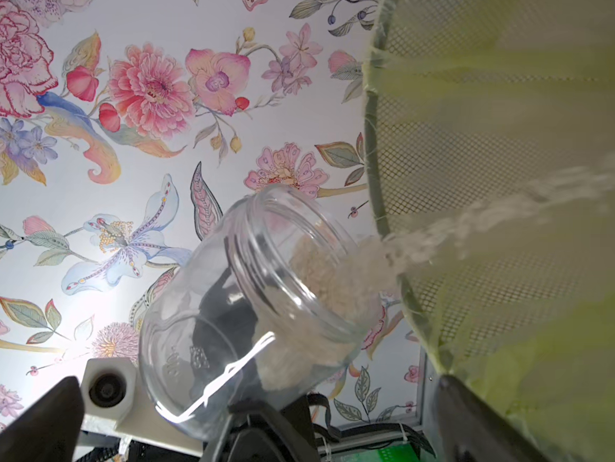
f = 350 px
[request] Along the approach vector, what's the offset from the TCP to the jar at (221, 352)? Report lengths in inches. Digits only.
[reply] 1.4
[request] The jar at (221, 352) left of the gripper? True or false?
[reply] True.
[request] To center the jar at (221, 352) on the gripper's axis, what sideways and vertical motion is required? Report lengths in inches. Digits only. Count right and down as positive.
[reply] (-0.6, 0.9)
